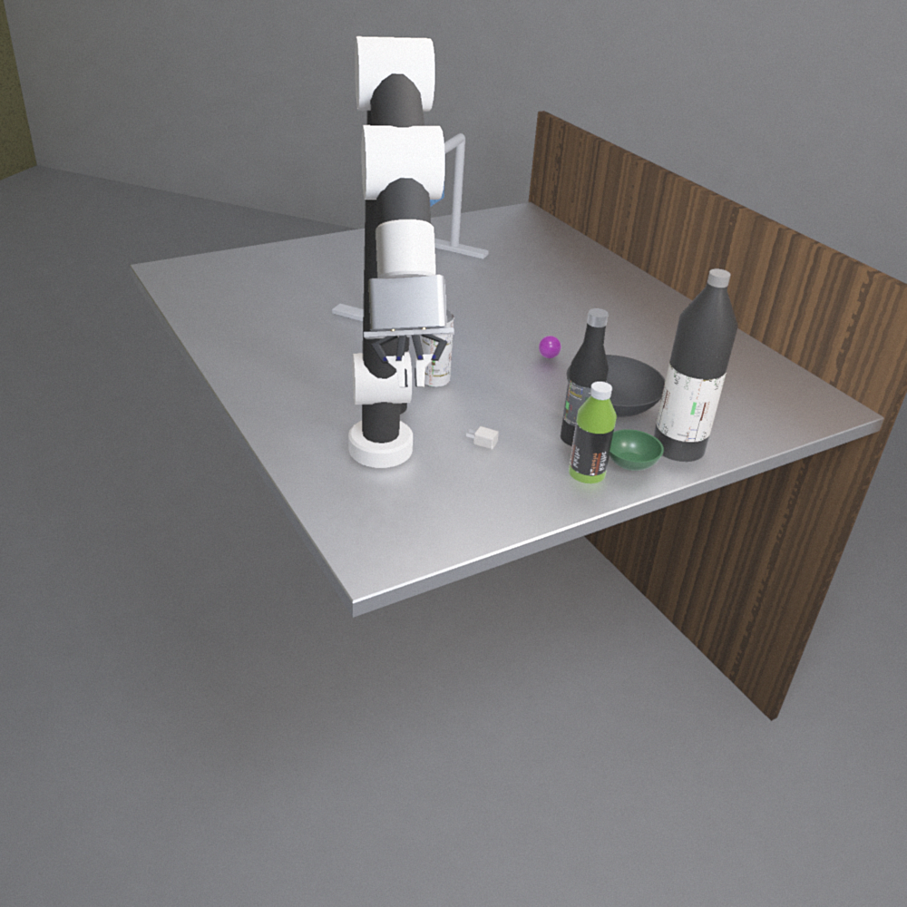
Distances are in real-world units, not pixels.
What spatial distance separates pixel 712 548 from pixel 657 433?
0.734 meters

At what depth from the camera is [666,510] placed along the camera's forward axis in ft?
7.445

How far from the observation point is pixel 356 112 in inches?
159.63

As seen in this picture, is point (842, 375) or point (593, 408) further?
point (842, 375)

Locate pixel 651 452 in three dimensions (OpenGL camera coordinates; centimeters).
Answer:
(32.0, 0.2, -150.0)

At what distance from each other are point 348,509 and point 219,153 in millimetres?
3530

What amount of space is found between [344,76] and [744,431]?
9.940 feet

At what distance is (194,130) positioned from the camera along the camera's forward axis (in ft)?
14.383

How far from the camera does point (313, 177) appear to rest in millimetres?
4299

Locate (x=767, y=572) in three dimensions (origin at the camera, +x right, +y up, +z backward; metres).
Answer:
(0.682, -0.259, -2.014)

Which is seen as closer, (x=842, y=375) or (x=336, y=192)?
(x=842, y=375)

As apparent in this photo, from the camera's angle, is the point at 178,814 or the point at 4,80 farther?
the point at 4,80

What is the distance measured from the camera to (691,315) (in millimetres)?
1388

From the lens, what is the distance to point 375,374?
136.3 centimetres

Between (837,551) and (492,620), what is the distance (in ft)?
2.823

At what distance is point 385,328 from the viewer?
1009 mm

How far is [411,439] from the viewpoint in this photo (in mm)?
1460
